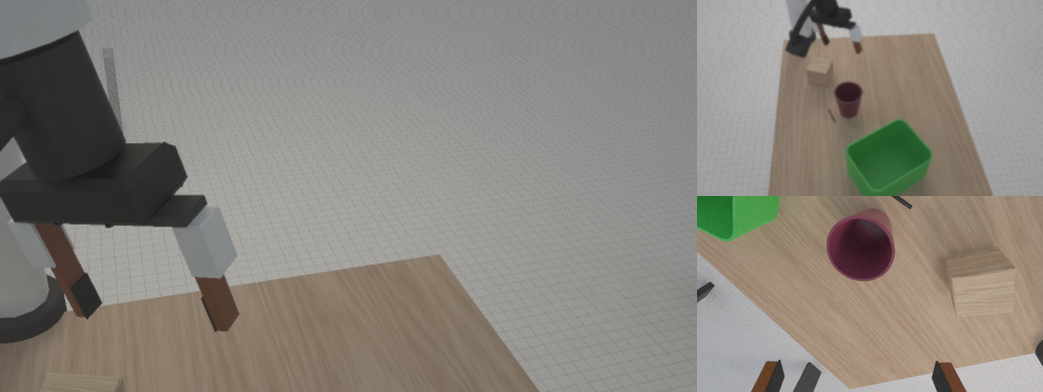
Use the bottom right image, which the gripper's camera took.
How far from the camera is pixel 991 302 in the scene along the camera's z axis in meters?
0.242

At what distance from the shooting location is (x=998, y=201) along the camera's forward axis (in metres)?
0.233

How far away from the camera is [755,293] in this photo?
392 mm

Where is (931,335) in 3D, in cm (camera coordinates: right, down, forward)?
(10.8, 7.3, 36.8)

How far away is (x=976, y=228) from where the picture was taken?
0.826 ft

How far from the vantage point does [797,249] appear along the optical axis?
1.023 feet

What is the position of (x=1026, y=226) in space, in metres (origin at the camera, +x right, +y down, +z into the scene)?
(0.177, -0.077, 0.243)

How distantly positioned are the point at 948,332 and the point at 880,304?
0.415ft

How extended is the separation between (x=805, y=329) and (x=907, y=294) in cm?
24.4

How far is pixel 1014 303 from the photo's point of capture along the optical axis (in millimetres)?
303

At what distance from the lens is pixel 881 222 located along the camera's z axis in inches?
7.57

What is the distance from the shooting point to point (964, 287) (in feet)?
0.774

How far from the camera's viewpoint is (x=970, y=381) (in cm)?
154.2

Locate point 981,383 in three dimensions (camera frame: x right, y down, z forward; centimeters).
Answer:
(78.8, 64.3, 153.6)
